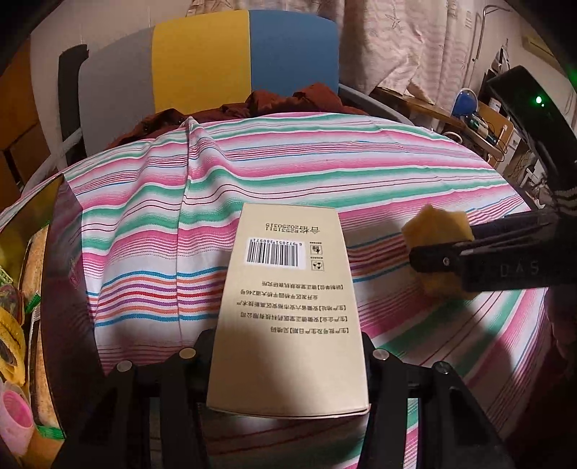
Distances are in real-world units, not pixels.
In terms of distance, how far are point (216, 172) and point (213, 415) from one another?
7.60 inches

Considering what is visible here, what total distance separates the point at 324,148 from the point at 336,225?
0.209 meters

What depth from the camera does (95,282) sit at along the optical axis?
13.2 centimetres

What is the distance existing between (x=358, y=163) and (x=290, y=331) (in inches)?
9.93

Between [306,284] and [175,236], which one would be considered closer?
[306,284]

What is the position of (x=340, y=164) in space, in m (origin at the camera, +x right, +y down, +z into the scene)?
(0.071, -0.108, 0.252)

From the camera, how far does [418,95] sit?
0.809m

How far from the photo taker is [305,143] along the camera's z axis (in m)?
0.278

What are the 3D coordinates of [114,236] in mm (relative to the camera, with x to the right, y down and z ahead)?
(-156, -15, 161)

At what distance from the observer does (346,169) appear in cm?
24.5

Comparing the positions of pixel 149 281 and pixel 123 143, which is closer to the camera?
pixel 149 281

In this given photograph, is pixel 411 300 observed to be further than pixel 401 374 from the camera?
Yes

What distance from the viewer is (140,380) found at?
61mm

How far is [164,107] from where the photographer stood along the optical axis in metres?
0.624

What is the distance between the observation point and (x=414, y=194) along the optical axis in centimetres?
23.2

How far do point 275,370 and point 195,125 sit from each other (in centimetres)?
31.7

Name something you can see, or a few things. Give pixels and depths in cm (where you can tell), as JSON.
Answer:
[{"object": "striped tablecloth", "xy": [325, 173], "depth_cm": 23.3}, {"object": "dark-walled box", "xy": [54, 289]}, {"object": "pink cup", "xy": [14, 422]}, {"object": "sponge", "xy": [436, 231], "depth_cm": 13.1}, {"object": "beige carton", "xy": [289, 310], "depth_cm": 7.9}]

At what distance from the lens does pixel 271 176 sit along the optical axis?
0.720 feet
